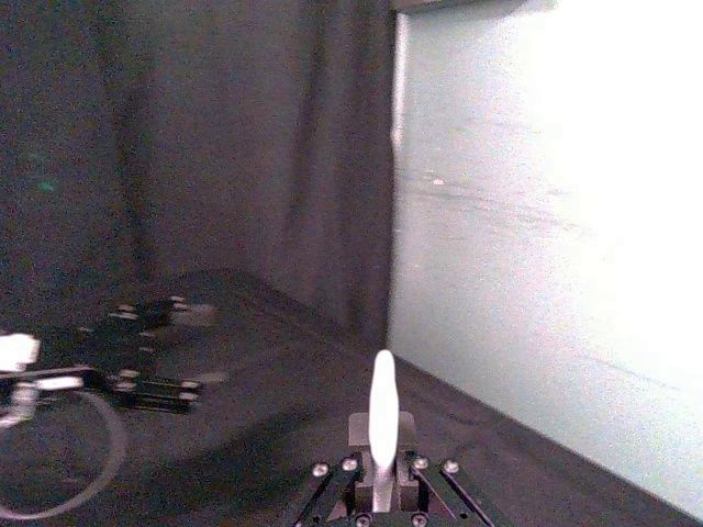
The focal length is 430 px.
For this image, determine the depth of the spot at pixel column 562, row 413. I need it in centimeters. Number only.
72.4
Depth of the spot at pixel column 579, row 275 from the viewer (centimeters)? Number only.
66.1
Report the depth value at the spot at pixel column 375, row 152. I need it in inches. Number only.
33.1
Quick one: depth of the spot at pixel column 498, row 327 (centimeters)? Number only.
78.4
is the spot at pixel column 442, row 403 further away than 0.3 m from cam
yep
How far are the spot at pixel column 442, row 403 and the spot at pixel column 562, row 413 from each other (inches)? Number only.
14.9
